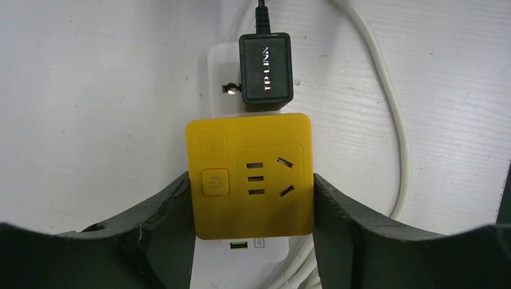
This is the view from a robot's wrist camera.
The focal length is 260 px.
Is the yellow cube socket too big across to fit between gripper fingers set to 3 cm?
yes
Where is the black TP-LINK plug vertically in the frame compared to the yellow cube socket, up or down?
up
